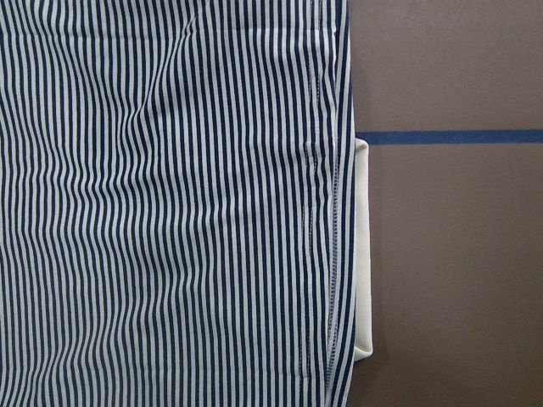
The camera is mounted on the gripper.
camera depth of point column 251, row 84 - 29.2 cm
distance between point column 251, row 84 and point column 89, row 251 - 18.2 cm
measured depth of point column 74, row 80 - 30.1 cm
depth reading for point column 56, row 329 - 31.0 cm
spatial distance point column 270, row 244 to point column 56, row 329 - 18.3 cm
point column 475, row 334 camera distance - 29.0 cm
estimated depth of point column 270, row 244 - 29.6 cm
